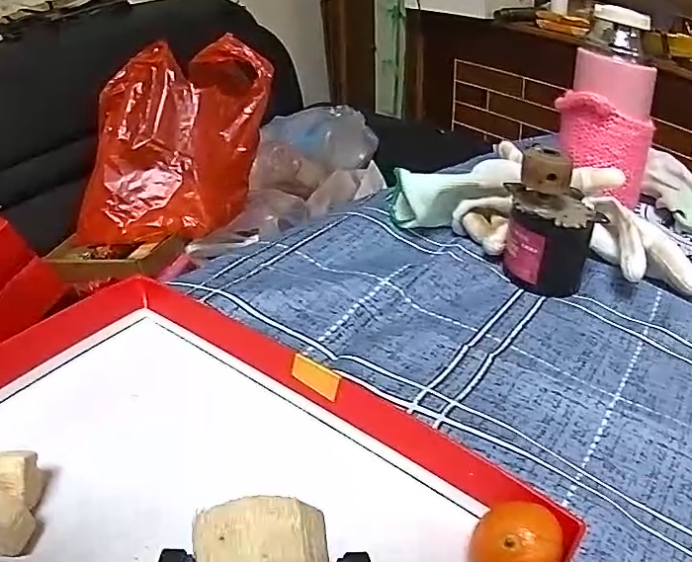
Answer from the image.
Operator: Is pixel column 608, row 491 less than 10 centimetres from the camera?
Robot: no
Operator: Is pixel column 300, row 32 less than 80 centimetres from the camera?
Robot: no
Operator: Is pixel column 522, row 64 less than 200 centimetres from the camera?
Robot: yes
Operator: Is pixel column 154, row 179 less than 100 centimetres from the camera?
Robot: yes
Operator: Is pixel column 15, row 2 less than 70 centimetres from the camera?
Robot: no
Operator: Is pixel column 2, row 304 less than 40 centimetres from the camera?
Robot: no
